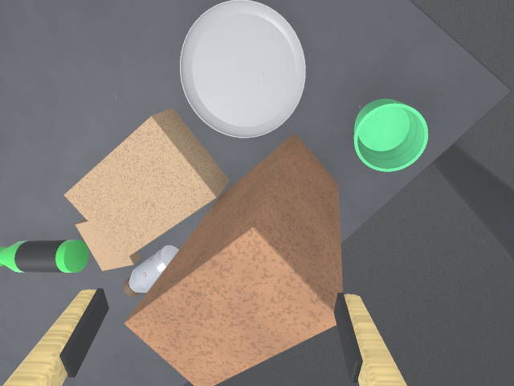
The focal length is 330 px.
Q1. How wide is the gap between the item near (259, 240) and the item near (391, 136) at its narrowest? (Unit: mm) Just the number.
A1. 46

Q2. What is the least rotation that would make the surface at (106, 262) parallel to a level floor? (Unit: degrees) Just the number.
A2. 0

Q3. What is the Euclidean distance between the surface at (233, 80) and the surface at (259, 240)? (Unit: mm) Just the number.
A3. 247

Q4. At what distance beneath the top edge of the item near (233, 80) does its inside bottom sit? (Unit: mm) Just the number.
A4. 9

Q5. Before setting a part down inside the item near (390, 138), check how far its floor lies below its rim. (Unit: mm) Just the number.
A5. 51

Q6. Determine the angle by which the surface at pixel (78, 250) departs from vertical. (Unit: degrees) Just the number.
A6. 0

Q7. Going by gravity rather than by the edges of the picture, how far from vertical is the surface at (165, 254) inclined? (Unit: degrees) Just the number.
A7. 0

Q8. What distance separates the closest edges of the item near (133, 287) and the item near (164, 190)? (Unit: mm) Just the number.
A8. 23

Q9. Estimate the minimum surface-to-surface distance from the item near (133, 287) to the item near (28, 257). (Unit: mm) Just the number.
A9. 71

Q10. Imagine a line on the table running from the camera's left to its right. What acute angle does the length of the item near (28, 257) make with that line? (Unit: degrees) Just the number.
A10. 8

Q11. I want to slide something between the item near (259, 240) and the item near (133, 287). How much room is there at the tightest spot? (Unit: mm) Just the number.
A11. 112

